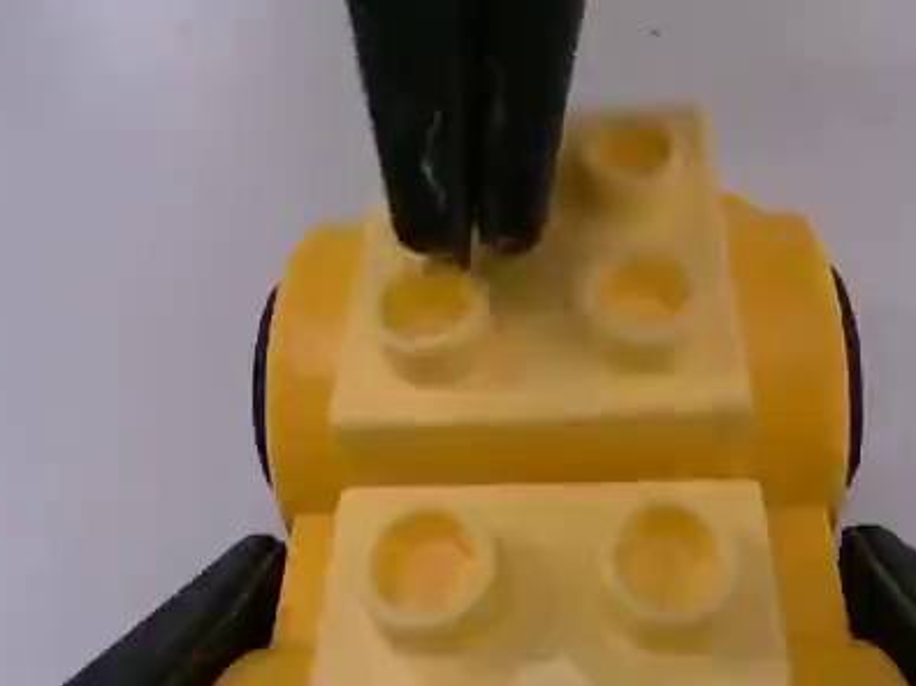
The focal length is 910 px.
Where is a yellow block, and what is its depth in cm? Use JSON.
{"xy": [541, 640], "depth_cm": 6.2}
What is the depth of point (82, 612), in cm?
9.9
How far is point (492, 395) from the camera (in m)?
0.070
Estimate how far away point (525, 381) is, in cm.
7.1
